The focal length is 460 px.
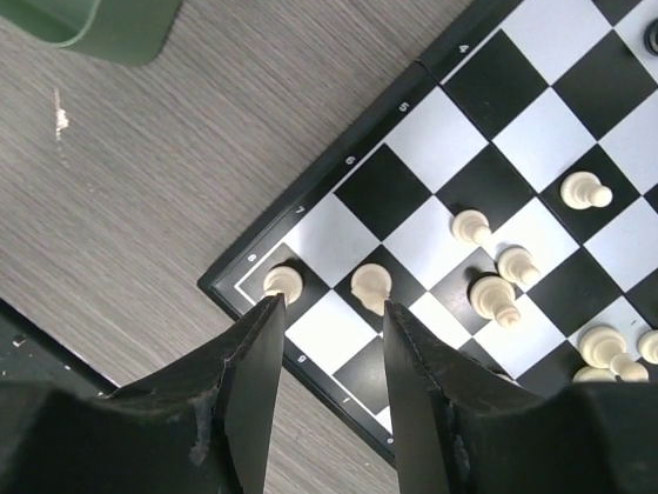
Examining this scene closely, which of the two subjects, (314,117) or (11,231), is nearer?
(314,117)

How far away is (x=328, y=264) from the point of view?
8.31 inches

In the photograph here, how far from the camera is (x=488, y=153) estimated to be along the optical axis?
0.195 metres

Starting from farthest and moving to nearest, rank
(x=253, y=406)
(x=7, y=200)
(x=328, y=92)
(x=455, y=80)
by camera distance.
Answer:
(x=7, y=200), (x=328, y=92), (x=455, y=80), (x=253, y=406)

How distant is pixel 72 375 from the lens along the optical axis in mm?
252

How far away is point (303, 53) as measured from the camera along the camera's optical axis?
20.7 cm

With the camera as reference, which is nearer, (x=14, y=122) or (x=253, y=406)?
(x=253, y=406)

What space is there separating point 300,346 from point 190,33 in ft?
0.498

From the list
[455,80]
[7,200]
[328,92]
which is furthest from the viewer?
[7,200]

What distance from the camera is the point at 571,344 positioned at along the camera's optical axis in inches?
8.32

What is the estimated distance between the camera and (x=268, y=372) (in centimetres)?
12.2

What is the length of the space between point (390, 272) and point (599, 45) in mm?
126

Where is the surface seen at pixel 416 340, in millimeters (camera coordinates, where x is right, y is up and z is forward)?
(20, -21, 104)

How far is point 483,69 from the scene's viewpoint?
0.616ft

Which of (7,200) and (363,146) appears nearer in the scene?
(363,146)

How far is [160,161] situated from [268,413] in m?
0.146

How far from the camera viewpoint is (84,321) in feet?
0.803

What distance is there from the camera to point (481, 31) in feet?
0.606

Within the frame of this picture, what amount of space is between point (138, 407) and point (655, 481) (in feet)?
0.191

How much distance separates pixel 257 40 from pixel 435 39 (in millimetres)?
78

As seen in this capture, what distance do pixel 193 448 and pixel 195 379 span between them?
0.023 meters

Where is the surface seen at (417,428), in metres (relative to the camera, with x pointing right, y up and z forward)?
(0.016, -0.034, 0.084)

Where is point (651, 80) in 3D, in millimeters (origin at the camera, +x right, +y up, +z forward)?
(131, 68, 184)
